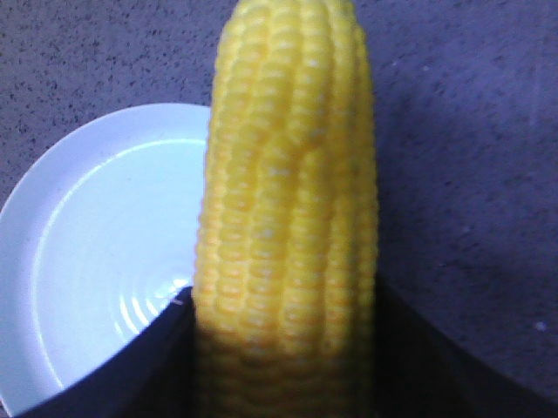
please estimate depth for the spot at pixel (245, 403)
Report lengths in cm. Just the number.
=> 8.6
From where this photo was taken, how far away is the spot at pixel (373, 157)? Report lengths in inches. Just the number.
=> 4.0
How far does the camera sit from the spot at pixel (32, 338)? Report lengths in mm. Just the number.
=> 217
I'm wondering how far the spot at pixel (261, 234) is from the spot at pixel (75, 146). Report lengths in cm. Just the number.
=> 16.5
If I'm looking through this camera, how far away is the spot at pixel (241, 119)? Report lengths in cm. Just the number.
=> 9.3
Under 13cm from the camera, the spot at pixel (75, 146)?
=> No.
